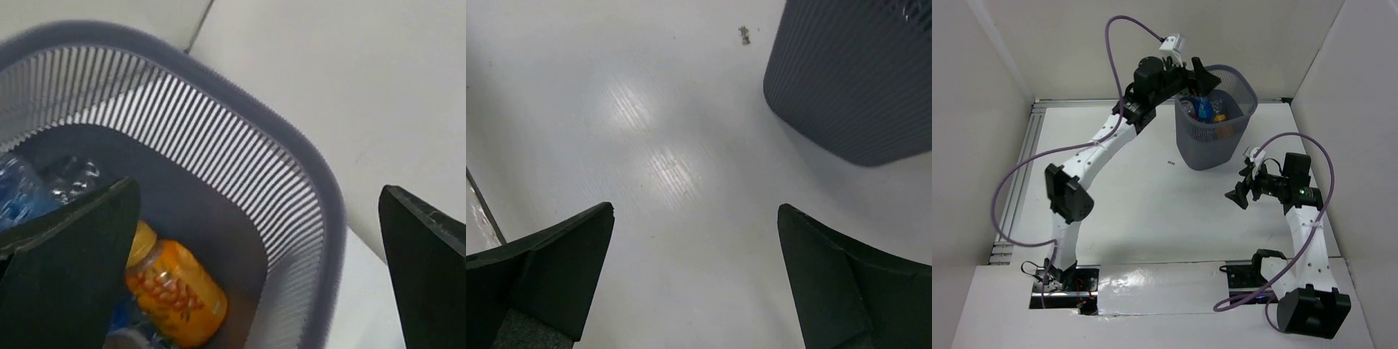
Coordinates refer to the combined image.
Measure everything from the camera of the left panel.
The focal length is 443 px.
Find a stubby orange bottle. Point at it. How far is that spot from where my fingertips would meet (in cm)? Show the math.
Where the fingertips would meet: pixel (257, 192), depth ~ 14.9 cm
Stubby orange bottle: pixel (181, 294), depth ~ 37.6 cm
Ahead = object depth - fingertip depth = 37.6 - 14.9 = 22.7 cm
Right of the fingertips ~ -7.4 cm
Down from the fingertips ~ 11.3 cm
Total distance = sqrt(ahead**2 + right**2 + down**2) = sqrt(22.7**2 + (-7.4)**2 + 11.3**2) = 26.4 cm
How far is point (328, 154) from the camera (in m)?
0.728
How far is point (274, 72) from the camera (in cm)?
72.6
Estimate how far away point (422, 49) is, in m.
0.576
